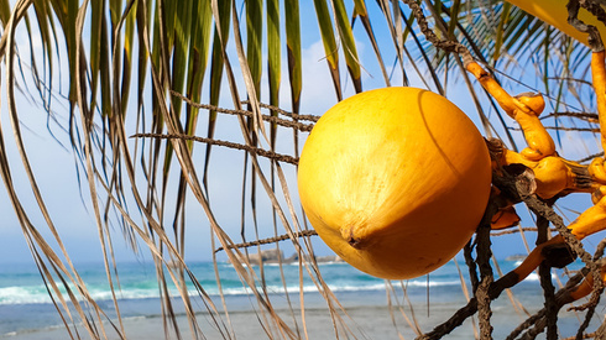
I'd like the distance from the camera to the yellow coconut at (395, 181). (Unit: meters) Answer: 0.824 meters
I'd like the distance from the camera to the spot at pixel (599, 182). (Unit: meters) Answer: 0.919 meters
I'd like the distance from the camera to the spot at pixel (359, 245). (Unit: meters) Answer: 0.861 meters
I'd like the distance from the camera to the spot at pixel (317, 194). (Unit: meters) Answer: 0.862 meters
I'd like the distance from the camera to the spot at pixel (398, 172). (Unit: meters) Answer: 0.823 meters
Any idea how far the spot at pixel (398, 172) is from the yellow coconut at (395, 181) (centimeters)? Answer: 0.8 centimeters
